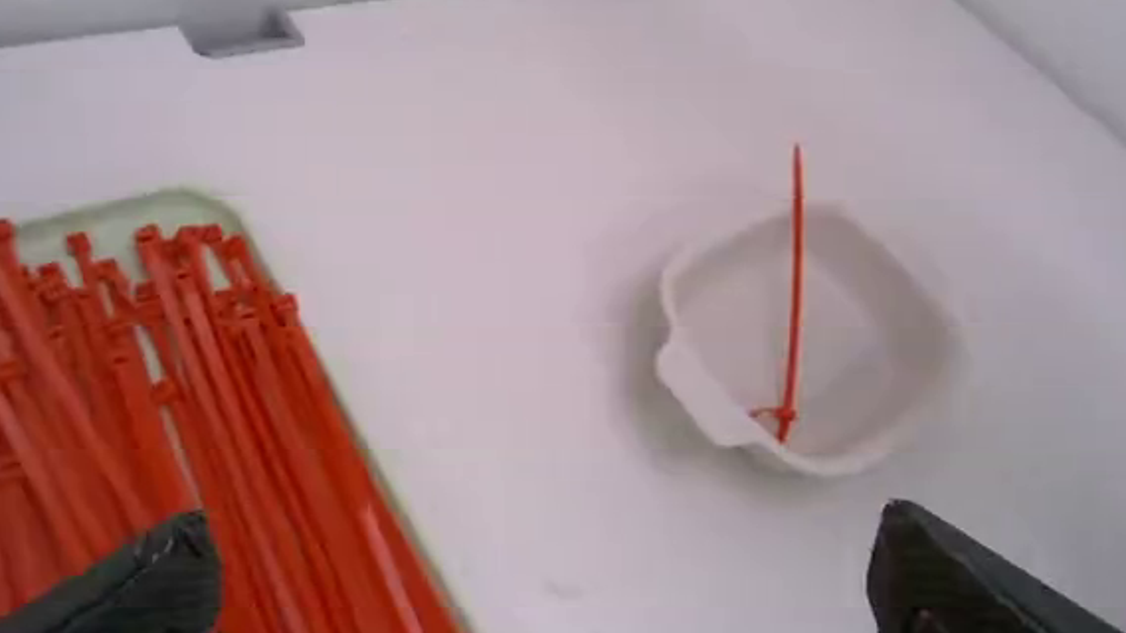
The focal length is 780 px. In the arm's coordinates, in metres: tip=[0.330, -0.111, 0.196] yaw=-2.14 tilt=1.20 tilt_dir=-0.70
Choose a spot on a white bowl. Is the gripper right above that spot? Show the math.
White bowl: at (883, 281)
Going straight down, the gripper lands: below the picture
Error right in the picture ~ 0.289 m
Error up in the picture ~ 0.278 m
Picture right, in the arm's axes = (cos(yaw), sin(yaw)) = (cos(-2.14), sin(-2.14)) = (-0.539, -0.842)
Picture up, in the arm's axes = (-sin(yaw), cos(yaw)) = (0.842, -0.539)
Move = error right * picture right + error up * picture up = 0.289 * (-0.539, -0.842) + 0.278 * (0.842, -0.539) = (0.078, -0.393) m
Goal = tip + move = (0.330, -0.111) + (0.078, -0.393) = (0.408, -0.504) m
Length of the move = sqrt(0.078**2 + (-0.393)**2) = 0.401 m
Lined up (within 0.02 m)? 0.401 >= 0.02, so no
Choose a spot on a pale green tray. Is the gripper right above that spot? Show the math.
Pale green tray: at (190, 208)
Going straight down, the gripper lands: below the picture
Error right in the picture ~ -0.113 m
Error up in the picture ~ 0.233 m
Picture right, in the arm's axes = (cos(yaw), sin(yaw)) = (cos(-2.14), sin(-2.14)) = (-0.539, -0.842)
Picture up, in the arm's axes = (-sin(yaw), cos(yaw)) = (0.842, -0.539)
Move = error right * picture right + error up * picture up = -0.113 * (-0.539, -0.842) + 0.233 * (0.842, -0.539) = (0.257, -0.030) m
Goal = tip + move = (0.330, -0.111) + (0.257, -0.030) = (0.587, -0.141) m
Length of the move = sqrt(0.257**2 + (-0.030)**2) = 0.259 m
Lined up (within 0.02 m)? 0.259 >= 0.02, so no
